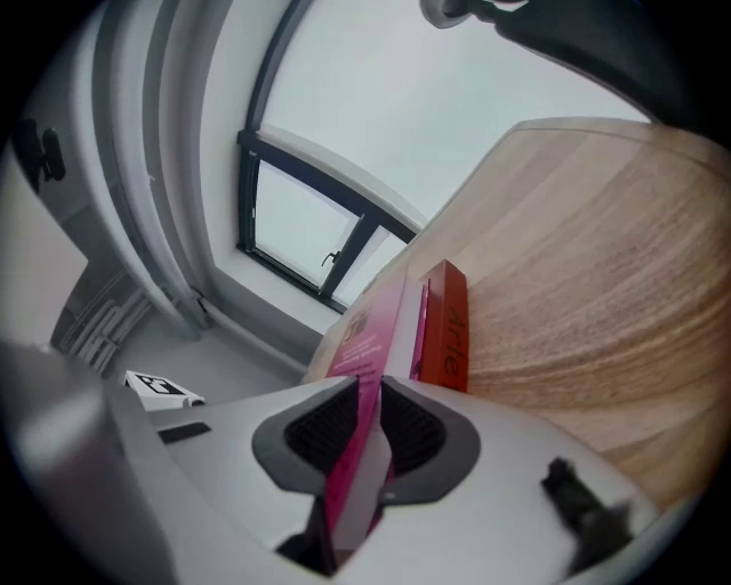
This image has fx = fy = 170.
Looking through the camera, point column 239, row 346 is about 1616 mm away.
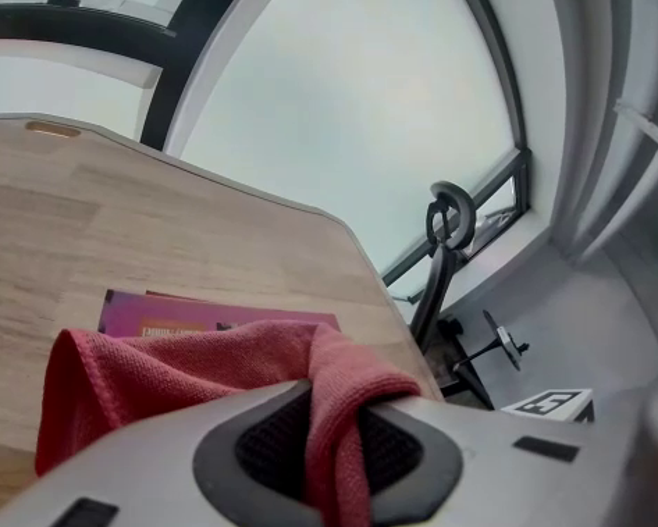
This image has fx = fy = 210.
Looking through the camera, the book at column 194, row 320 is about 99 mm away.
